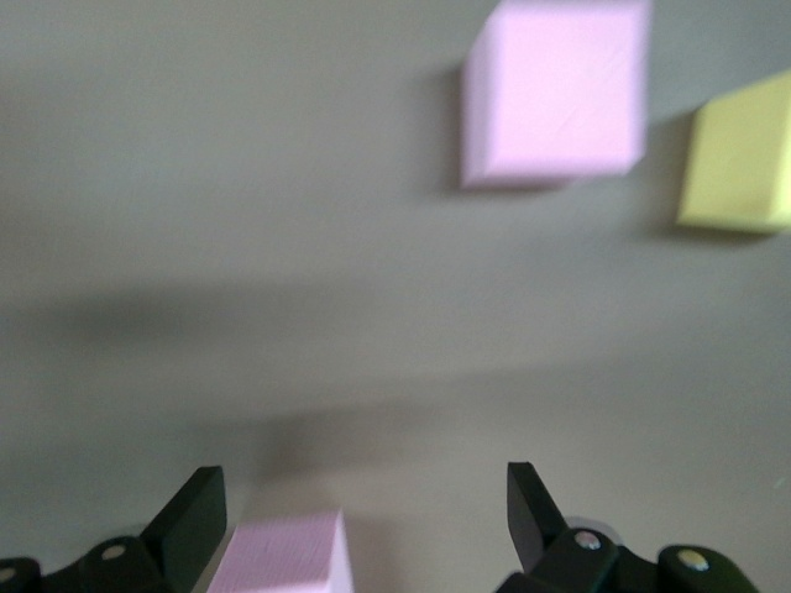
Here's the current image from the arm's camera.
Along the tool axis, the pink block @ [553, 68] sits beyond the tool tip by 3.8 centimetres.
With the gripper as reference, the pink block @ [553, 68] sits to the right.
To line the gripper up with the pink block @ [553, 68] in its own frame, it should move 7.2 centimetres right and 14.6 centimetres up.
